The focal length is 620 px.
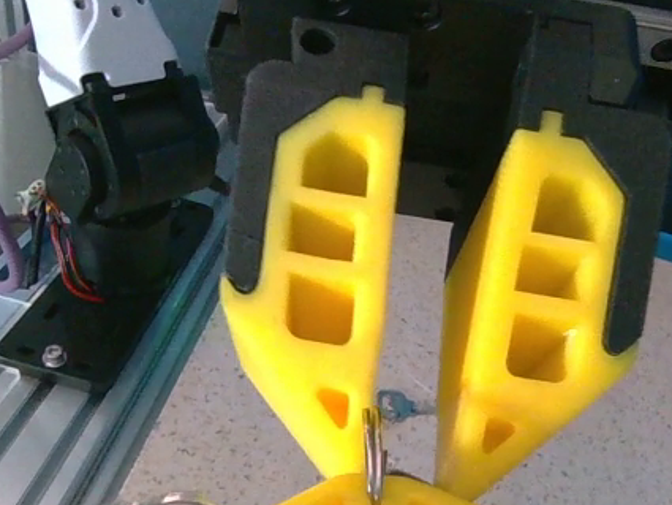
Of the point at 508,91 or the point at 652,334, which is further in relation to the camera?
the point at 652,334

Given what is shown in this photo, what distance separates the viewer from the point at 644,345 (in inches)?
20.12

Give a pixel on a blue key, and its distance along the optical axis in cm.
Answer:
[392, 406], 40.3 cm

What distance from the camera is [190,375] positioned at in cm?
39.3

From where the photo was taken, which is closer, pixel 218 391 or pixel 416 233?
pixel 218 391

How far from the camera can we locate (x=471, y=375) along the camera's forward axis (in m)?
0.096

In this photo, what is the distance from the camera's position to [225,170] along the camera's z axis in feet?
1.539

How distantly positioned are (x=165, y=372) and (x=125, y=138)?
5.75 inches

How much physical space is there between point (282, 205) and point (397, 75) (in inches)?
1.19

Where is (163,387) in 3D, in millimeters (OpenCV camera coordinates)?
(-106, 83, 383)

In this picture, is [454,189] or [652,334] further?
[652,334]

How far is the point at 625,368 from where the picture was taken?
95 millimetres

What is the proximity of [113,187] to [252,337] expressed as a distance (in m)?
0.277

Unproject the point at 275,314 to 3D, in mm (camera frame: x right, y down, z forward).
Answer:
(-9, 10, 97)

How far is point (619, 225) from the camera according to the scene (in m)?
0.099

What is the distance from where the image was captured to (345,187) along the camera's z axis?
0.356 feet

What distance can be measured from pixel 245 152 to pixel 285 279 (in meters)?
0.021

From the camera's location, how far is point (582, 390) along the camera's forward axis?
9.5 centimetres
